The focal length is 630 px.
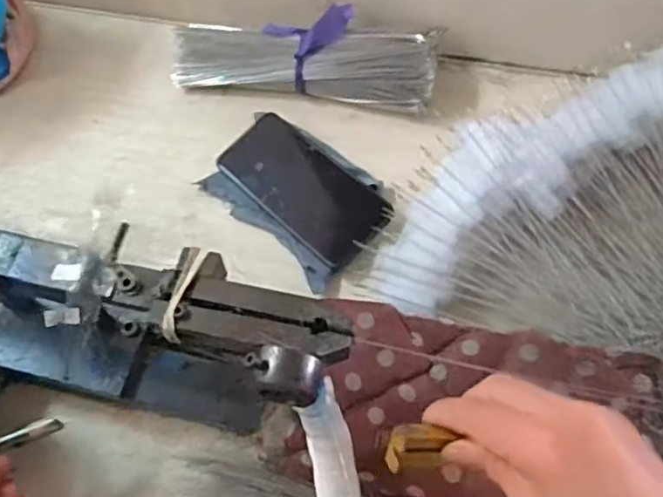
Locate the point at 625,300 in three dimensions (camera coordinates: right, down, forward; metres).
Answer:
(0.230, 0.039, 0.526)

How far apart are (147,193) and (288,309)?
0.29m

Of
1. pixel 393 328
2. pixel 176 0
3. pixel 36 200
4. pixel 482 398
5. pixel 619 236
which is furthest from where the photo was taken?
pixel 176 0

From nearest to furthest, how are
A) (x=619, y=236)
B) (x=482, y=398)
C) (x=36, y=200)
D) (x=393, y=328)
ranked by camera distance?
(x=482, y=398) → (x=393, y=328) → (x=619, y=236) → (x=36, y=200)

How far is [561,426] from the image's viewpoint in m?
0.30

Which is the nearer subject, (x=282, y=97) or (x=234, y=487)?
(x=234, y=487)

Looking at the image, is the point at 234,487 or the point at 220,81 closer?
the point at 234,487

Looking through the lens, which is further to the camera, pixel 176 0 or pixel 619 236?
pixel 176 0

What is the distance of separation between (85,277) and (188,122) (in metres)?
0.29

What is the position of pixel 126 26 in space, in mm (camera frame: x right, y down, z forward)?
(-231, -249, 669)

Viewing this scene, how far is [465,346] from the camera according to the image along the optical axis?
0.46m

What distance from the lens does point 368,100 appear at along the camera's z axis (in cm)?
60.4

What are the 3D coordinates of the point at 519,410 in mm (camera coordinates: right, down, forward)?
(89, 77, 318)

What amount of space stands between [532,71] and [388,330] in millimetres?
345

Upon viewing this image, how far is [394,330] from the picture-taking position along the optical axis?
18.12 inches

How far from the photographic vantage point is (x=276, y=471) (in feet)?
1.53

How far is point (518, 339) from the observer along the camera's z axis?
453 millimetres

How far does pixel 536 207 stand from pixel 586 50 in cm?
20.1

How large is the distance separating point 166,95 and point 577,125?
15.56 inches

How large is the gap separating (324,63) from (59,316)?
0.35 meters

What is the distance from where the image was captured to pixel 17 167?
60.6 cm

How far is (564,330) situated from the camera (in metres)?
0.52

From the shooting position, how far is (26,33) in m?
0.65
